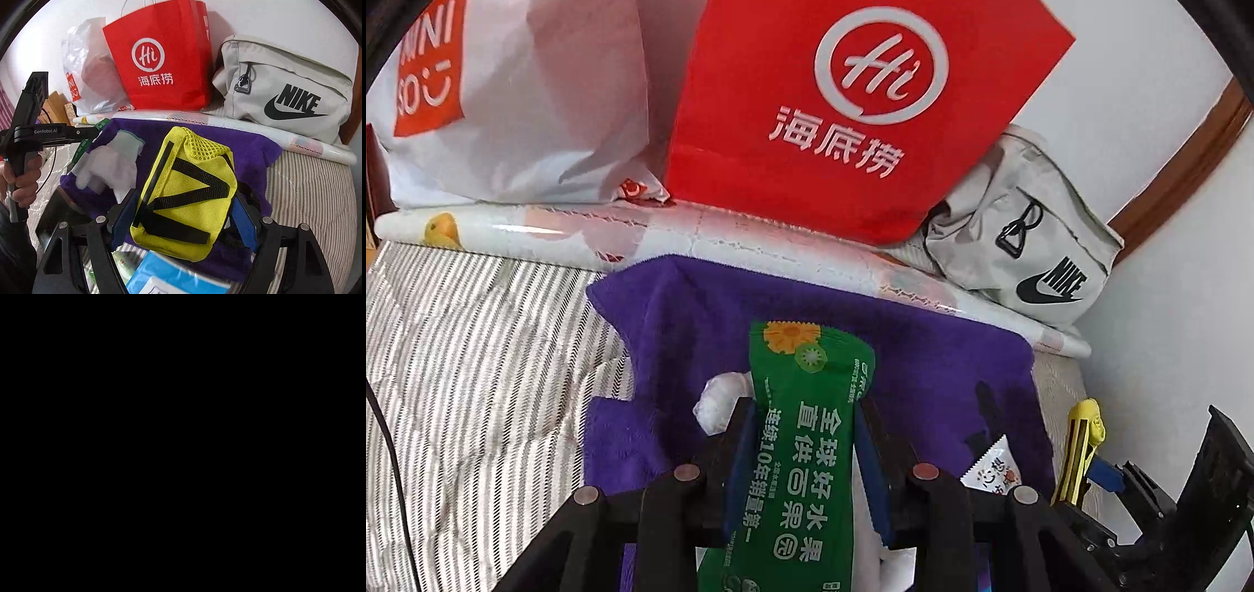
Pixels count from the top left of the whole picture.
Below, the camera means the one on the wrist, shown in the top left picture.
Estimate the camera's range to the spot at (252, 188).
A: 0.04 m
B: 0.17 m
C: 0.08 m

B: 0.17 m

Estimate the camera's range to the spot at (152, 67).
A: 0.28 m
B: 0.08 m
C: 0.19 m
D: 0.12 m

A: 0.28 m

Estimate the camera's range to the spot at (221, 211).
A: 0.09 m
B: 0.06 m

A: 0.09 m

